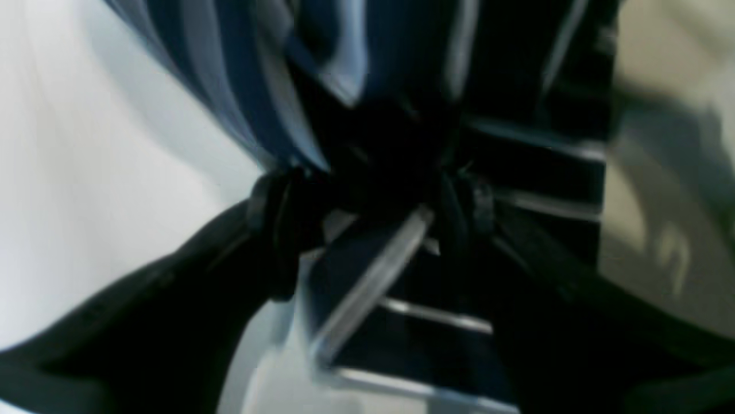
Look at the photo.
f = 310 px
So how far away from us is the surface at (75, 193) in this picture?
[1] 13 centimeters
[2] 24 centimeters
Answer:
1
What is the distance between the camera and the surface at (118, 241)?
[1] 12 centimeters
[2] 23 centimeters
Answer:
1
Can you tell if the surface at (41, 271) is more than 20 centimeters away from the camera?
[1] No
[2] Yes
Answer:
1
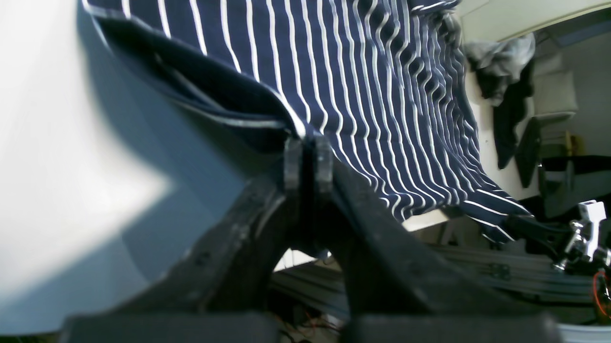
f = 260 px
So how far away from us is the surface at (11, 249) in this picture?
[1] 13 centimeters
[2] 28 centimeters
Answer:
1
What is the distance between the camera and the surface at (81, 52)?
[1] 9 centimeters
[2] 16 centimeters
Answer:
2
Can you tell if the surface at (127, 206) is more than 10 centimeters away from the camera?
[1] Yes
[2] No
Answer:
1
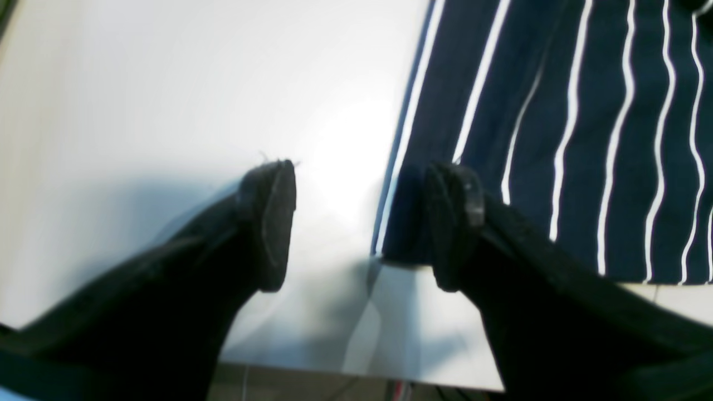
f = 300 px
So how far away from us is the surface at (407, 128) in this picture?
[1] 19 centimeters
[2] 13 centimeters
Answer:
2
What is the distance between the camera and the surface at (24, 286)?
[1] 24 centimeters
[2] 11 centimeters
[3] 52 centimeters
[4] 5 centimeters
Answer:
2
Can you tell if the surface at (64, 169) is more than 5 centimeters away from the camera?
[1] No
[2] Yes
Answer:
2
